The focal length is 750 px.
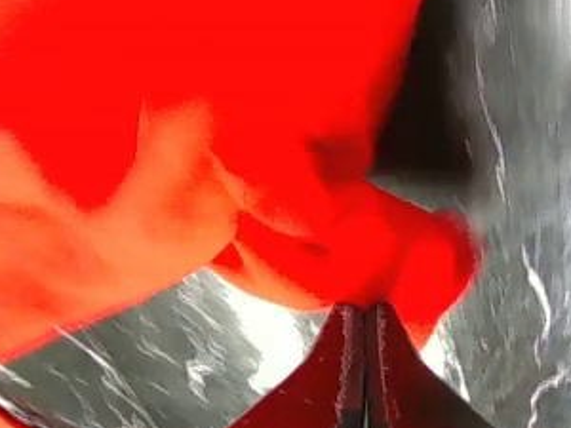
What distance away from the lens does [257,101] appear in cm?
19.0

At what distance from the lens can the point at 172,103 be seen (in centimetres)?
20.0

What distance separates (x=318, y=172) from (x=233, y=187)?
2.3 centimetres

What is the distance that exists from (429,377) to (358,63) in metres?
0.097

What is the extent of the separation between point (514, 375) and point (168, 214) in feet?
0.432

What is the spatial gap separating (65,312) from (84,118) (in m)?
0.102

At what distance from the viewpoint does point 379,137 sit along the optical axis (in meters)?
0.201

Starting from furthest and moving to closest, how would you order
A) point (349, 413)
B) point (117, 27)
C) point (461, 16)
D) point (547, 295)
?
point (547, 295) > point (117, 27) > point (461, 16) > point (349, 413)

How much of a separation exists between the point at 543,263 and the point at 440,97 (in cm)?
6.3

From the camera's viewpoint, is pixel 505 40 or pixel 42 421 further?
pixel 42 421

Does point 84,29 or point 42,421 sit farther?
point 42,421

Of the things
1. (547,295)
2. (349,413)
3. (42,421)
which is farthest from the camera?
(42,421)

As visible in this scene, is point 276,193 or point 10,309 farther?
point 10,309

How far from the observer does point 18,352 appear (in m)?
0.342

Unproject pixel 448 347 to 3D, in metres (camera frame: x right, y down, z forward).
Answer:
(0.056, 0.046, 0.253)

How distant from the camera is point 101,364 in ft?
1.080

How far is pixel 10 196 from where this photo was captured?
24.2cm

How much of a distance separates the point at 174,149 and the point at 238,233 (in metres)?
0.028

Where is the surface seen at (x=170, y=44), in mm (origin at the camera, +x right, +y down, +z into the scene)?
(-29, -43, 195)

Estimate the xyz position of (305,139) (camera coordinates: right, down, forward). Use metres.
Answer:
(0.005, -0.019, 0.189)

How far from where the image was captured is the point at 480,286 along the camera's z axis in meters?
0.228

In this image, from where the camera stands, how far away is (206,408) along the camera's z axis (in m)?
0.330

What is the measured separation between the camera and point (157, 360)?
314mm
